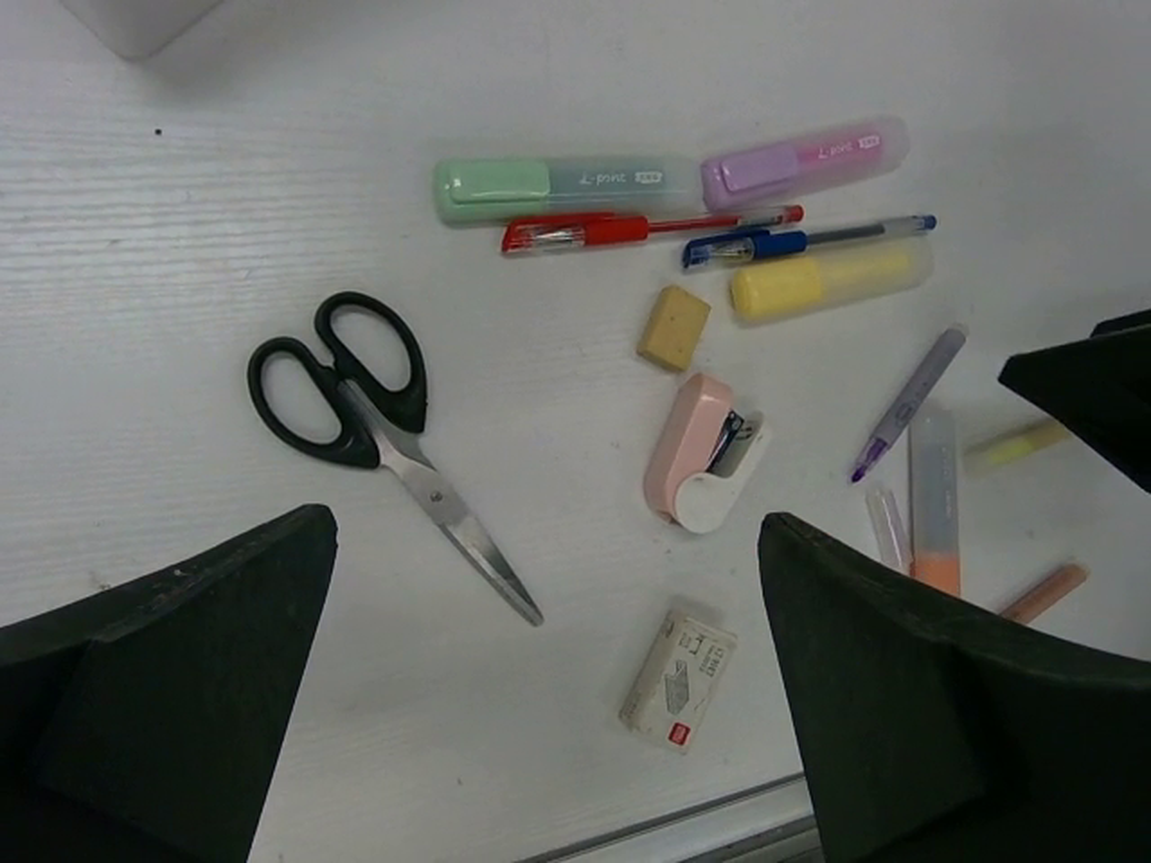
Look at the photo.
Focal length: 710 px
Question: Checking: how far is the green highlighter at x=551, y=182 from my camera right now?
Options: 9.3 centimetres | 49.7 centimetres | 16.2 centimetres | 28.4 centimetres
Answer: 28.4 centimetres

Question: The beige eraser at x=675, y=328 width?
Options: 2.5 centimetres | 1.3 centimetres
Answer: 2.5 centimetres

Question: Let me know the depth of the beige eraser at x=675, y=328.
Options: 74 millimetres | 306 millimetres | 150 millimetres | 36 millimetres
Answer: 306 millimetres

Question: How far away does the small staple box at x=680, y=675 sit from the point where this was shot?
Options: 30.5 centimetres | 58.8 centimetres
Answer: 30.5 centimetres

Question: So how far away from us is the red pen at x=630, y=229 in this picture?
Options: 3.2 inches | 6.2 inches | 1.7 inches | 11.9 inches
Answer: 11.9 inches

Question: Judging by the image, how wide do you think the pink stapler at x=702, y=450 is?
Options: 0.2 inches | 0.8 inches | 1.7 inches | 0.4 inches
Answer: 1.7 inches

